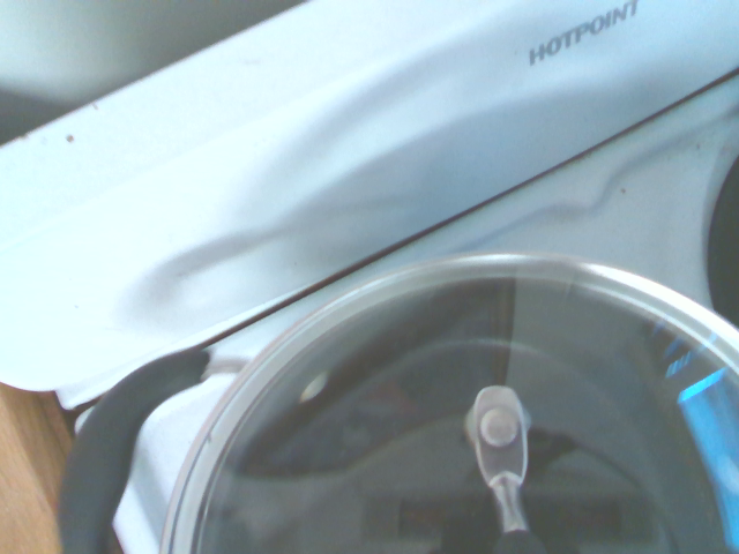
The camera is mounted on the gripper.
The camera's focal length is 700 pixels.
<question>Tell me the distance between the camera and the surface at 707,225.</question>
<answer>32.2 centimeters</answer>
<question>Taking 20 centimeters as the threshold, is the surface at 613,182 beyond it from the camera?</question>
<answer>yes</answer>
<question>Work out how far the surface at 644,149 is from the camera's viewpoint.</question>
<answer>32.5 centimeters</answer>
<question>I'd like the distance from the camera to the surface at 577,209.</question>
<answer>32.3 centimeters</answer>
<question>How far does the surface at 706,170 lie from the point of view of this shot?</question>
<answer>32.5 centimeters</answer>
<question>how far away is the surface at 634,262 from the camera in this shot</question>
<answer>31.9 centimeters</answer>
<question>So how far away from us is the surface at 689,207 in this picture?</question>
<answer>32.3 centimeters</answer>
